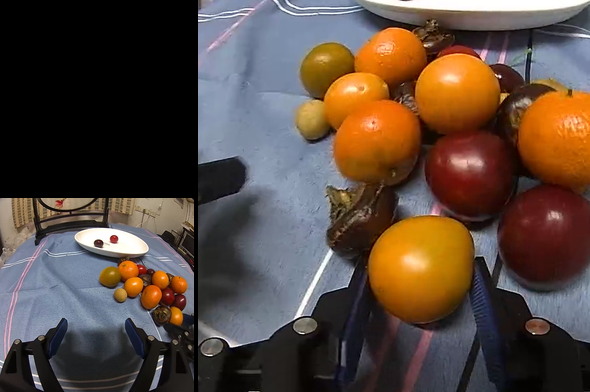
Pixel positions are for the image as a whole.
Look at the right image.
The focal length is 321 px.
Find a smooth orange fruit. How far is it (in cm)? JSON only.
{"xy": [421, 266], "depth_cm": 9.8}
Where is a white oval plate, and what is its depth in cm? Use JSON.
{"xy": [473, 21], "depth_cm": 20.2}
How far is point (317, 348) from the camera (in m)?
0.070
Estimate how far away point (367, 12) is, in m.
0.277
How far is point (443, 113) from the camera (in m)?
0.130
